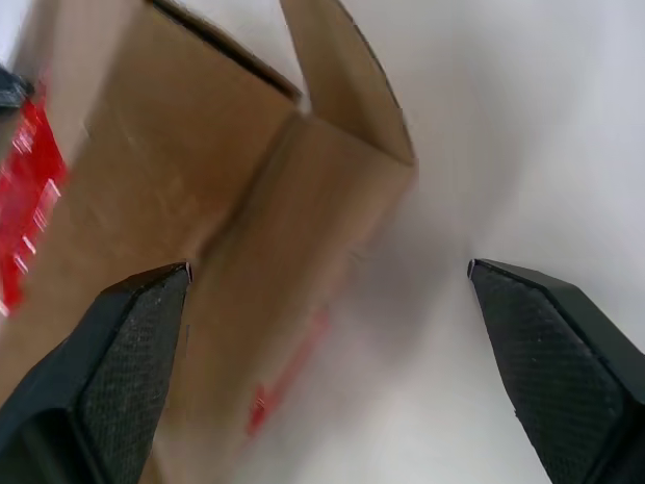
The surface at (596, 128) and the surface at (120, 288) sit about 107 millimetres from each other.
The surface at (120, 288) appears at a camera distance of 74 millimetres.
The z-distance from the camera to the surface at (450, 345) is 105 millimetres.
